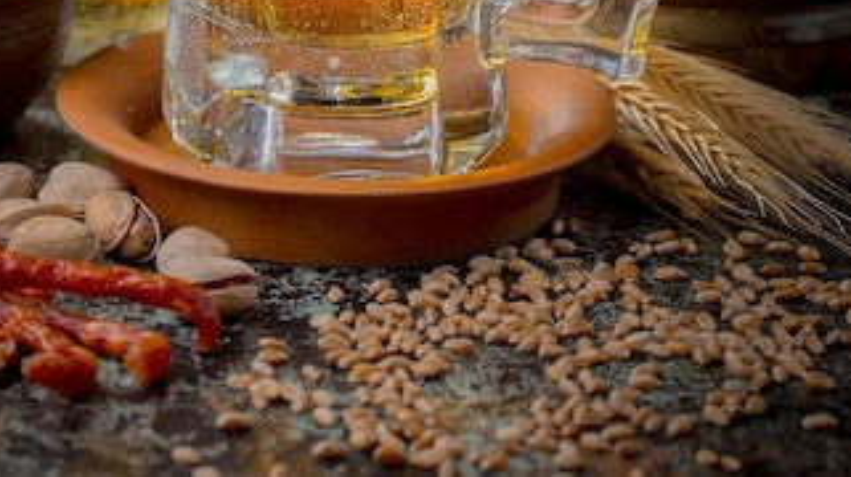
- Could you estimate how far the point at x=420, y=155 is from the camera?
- 94.6 cm.
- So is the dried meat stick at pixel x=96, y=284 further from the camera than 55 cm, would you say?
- Yes.
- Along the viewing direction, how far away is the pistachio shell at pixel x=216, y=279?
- 91.1 cm.
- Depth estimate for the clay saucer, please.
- 92.3 cm.
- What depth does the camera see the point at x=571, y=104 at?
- 98.0 cm.
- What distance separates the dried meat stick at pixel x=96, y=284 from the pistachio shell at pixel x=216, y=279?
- 2.5 cm.
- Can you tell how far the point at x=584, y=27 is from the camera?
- 96.2 cm.
